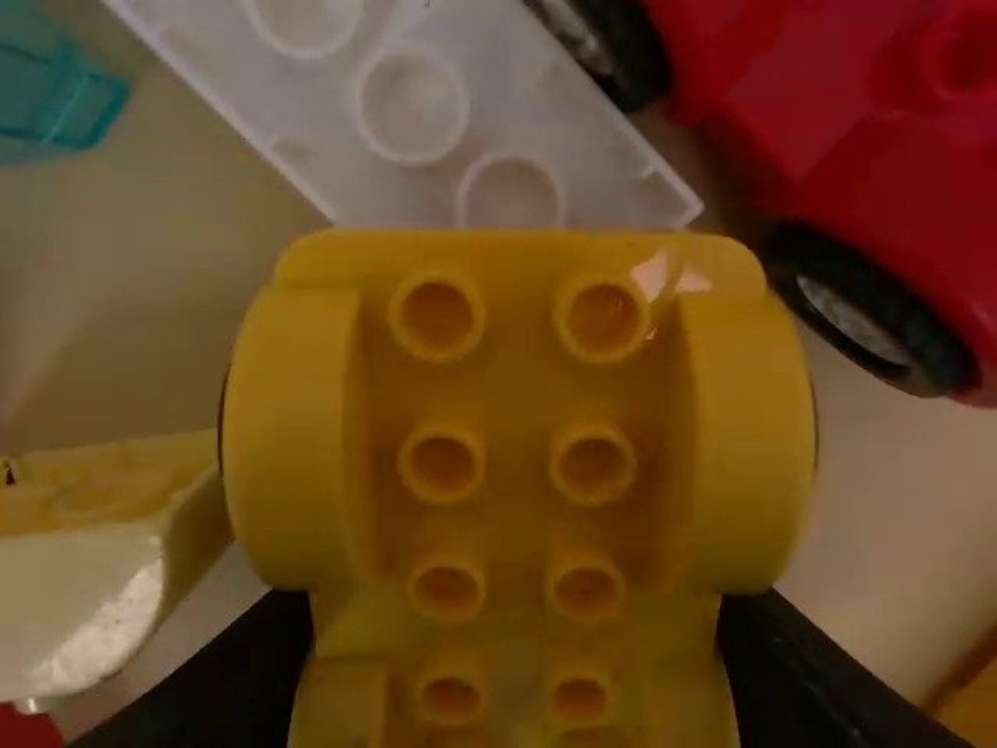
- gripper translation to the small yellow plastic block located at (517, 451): right: 0.0cm, then up: 3.6cm, then back: 1.3cm
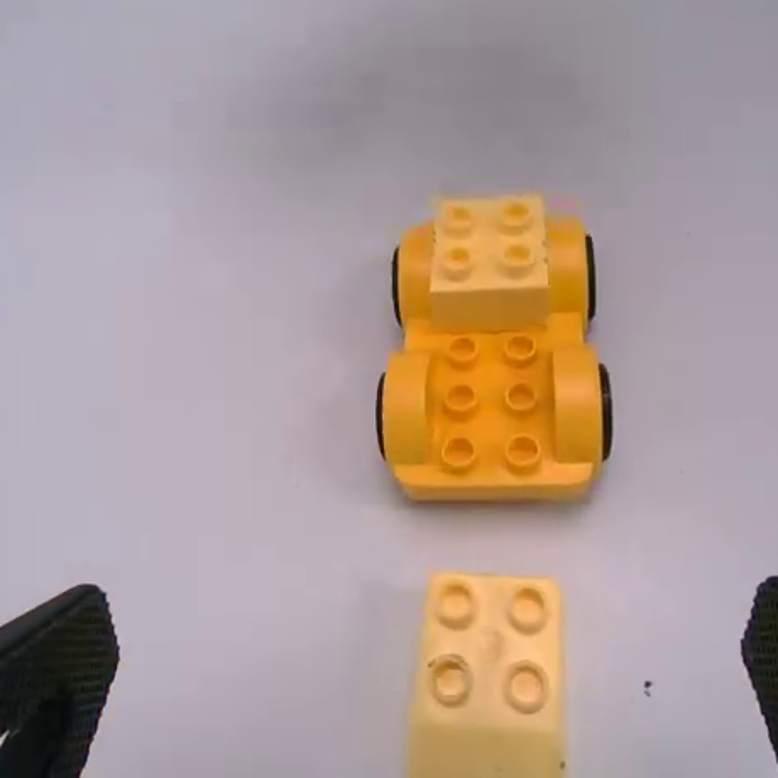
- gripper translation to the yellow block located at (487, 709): right: 1.2cm, then down: 4.9cm, then forward: 2.2cm
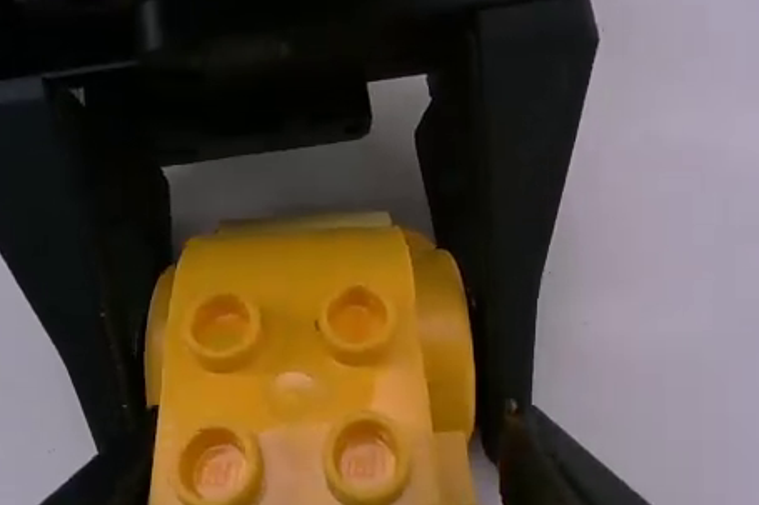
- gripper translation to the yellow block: left: 0.4cm, then up: 1.7cm, then back: 0.7cm
